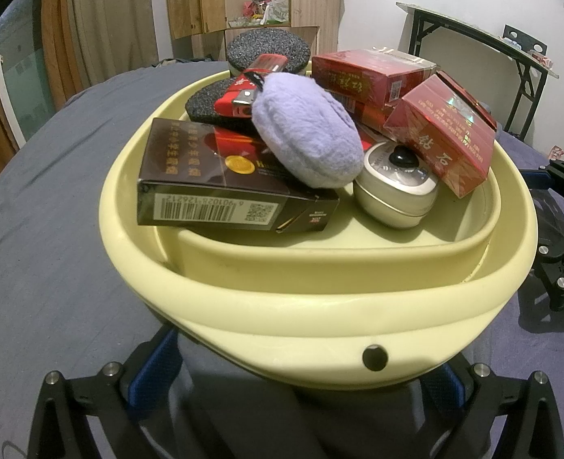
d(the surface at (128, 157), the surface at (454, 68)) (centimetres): 198.0
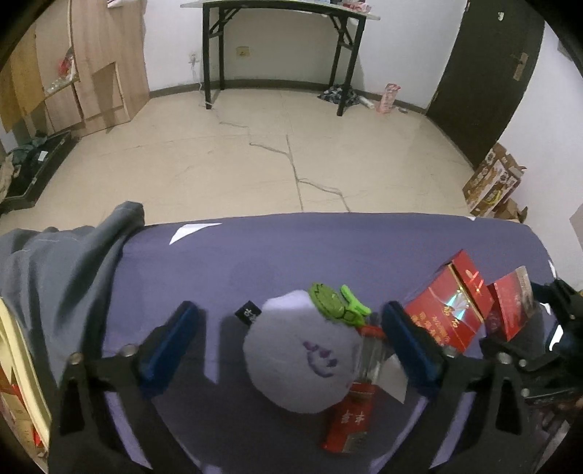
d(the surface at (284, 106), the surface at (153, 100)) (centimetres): 99.7
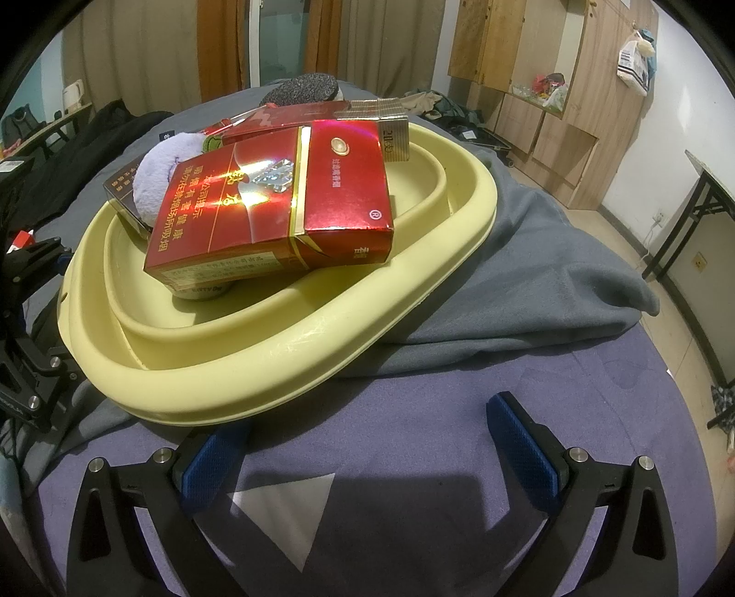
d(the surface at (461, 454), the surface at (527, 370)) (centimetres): 5.6
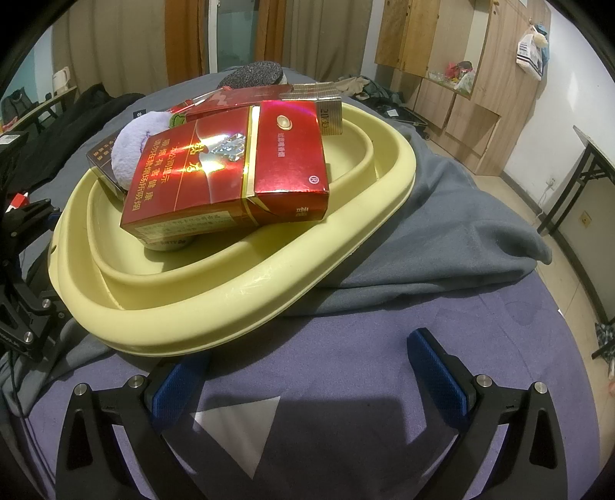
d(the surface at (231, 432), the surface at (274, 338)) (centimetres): 5.1
